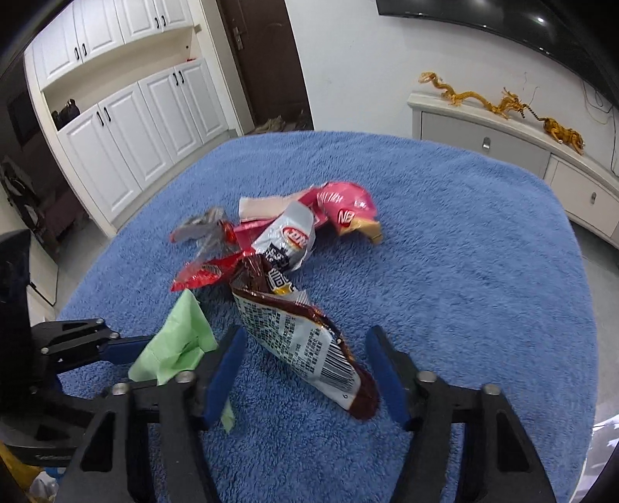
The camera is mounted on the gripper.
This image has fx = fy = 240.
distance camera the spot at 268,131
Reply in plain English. About 65.0 in.
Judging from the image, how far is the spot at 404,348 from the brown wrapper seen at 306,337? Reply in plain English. Approximately 2.1 in.
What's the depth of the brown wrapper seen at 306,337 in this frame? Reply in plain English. I'd say 3.9 in.
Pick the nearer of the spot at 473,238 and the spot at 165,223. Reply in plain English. The spot at 473,238.
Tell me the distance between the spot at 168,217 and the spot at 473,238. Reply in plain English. The distance is about 12.4 in.
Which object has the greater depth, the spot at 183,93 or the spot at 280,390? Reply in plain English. The spot at 183,93 is the more distant one.
